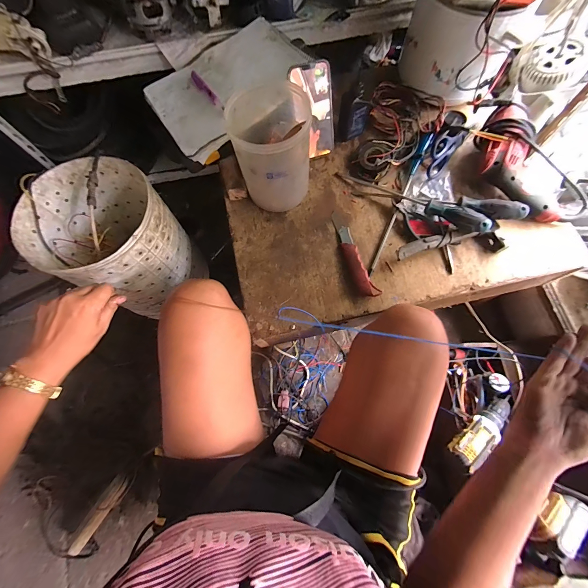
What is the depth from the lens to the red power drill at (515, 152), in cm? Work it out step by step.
Opposite edges: (501, 104), (536, 222)
Actual size parallel to the image plane ≈ 24.0 cm
Size in pixels = sqrt((536 - 501)^2 + (222 - 104)^2) = 123 px
Focal length ≈ 280 px
Depth = focal length * actual size / size in pixels = 280 * 24.0 / 123 = 54.6 cm
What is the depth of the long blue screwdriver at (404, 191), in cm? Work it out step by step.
Opposite edges: (429, 132), (368, 270)
Actual size parallel to the image plane ≈ 30.4 cm
Size in pixels = sqrt((429 - 368)^2 + (270 - 132)^2) = 151 px
Depth = focal length * actual size / size in pixels = 280 * 30.4 / 151 = 56.4 cm
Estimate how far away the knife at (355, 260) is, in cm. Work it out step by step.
Opposite edges: (332, 213), (375, 296)
Actual size parallel to the image plane ≈ 18.1 cm
Size in pixels = sqrt((375 - 332)^2 + (296 - 213)^2) = 93 px
Depth = focal length * actual size / size in pixels = 280 * 18.1 / 93 = 54.5 cm
